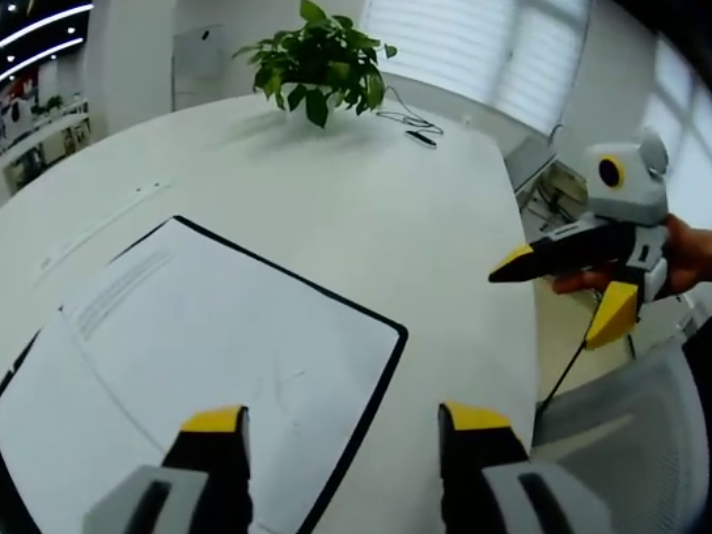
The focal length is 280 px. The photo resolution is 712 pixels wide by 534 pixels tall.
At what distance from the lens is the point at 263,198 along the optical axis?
369mm

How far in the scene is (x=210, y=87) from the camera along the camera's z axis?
231.0 cm

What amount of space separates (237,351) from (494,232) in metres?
0.433

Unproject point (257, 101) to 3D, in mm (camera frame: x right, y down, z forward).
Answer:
(-396, -690, 938)

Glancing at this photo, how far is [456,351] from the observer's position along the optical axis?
0.241m

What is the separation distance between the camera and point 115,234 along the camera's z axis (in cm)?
26.0

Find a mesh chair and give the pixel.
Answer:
(628, 453)

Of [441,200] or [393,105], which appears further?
[393,105]

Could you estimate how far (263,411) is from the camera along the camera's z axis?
0.161m

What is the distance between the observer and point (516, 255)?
20.7 cm

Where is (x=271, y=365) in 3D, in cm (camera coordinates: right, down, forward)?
(-6.2, 7.3, 18.7)

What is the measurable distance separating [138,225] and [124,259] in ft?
0.256

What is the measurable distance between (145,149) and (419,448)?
75.2 centimetres

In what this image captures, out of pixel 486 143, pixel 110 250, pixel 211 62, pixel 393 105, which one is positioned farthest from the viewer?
pixel 211 62

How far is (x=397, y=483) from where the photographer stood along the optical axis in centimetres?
14.6

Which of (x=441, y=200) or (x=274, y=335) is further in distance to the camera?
(x=441, y=200)

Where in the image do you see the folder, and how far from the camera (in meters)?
(224, 347), 0.189 meters

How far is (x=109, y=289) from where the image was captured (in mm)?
194

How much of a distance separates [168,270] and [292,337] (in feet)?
0.491
